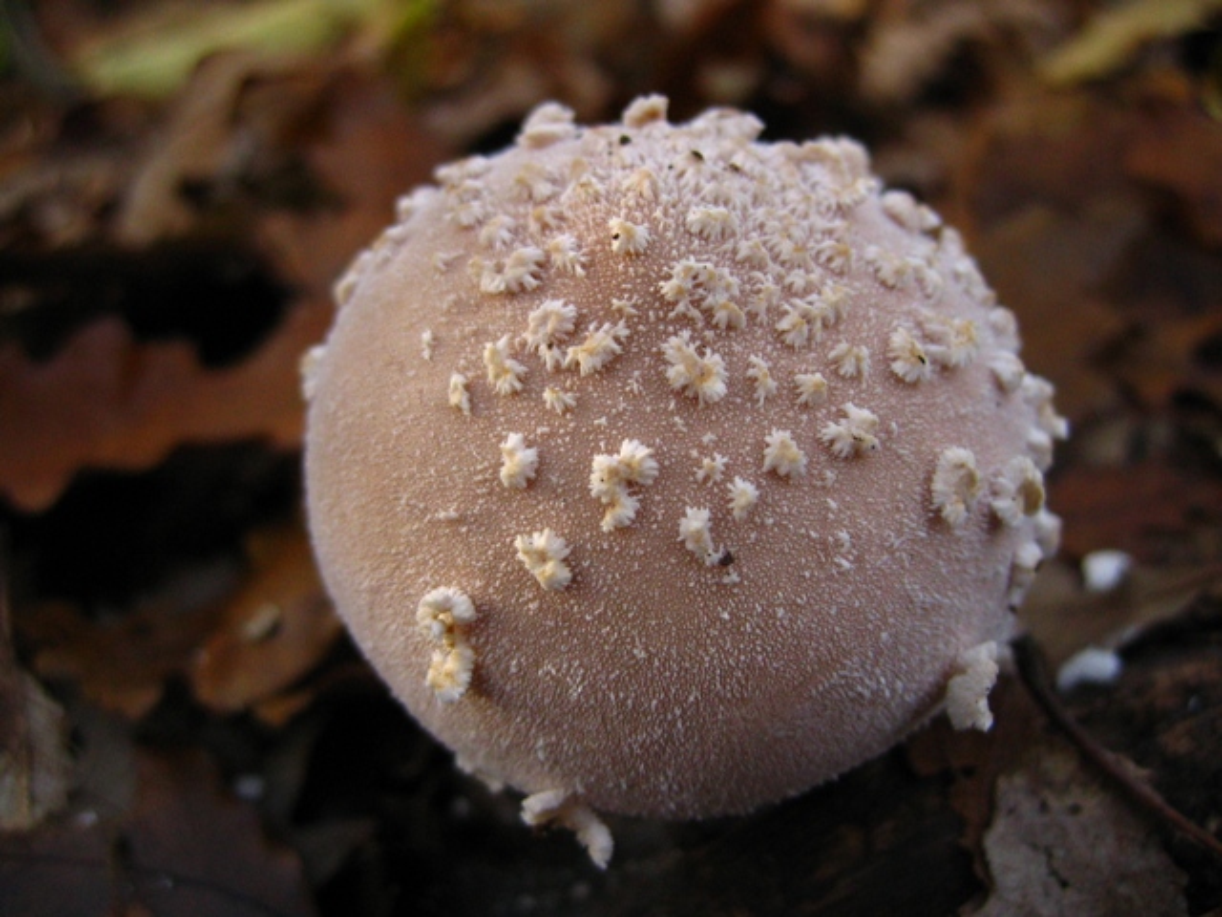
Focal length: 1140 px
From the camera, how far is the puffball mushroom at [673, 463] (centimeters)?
5.8
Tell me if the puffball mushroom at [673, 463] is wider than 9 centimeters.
no
